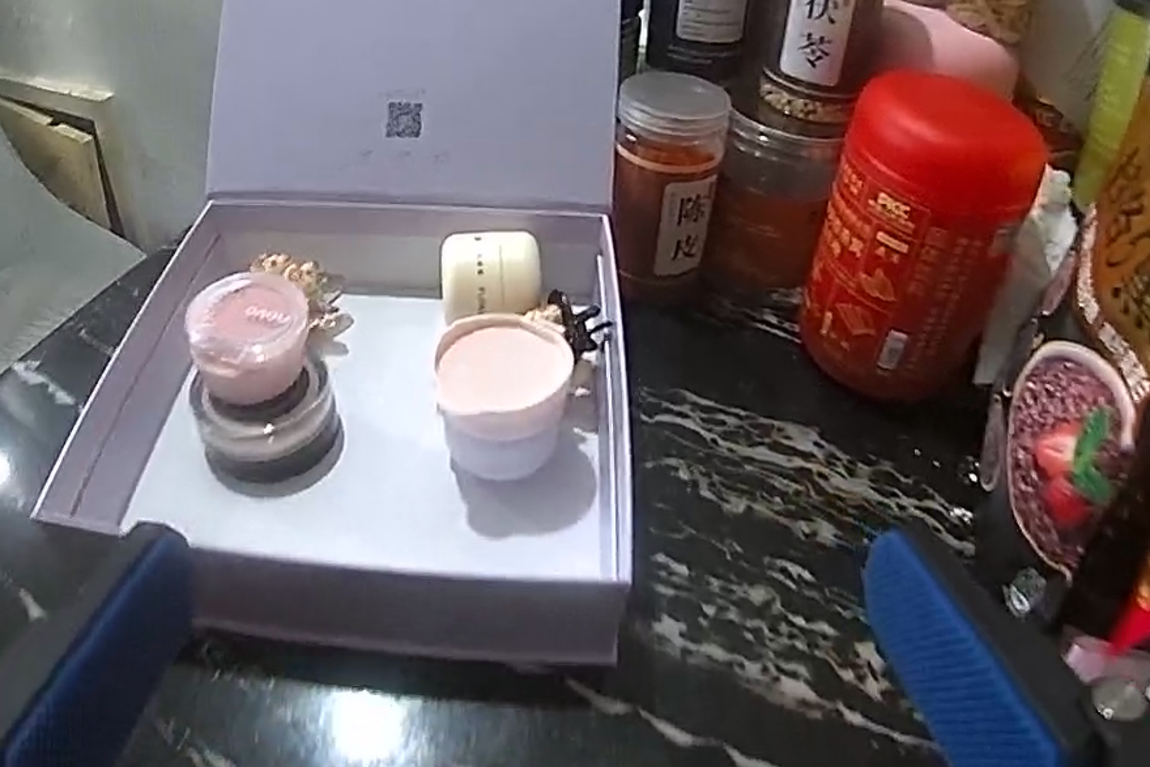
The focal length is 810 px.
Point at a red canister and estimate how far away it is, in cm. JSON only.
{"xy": [916, 226], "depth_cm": 33.1}
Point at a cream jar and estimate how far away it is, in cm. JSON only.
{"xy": [492, 272], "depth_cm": 38.8}
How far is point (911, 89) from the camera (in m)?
0.35
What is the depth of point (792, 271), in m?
0.44
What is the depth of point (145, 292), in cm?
45.0
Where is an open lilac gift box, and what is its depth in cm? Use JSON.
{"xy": [354, 592], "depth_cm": 25.9}
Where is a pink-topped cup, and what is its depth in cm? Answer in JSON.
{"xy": [507, 376], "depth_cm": 32.3}
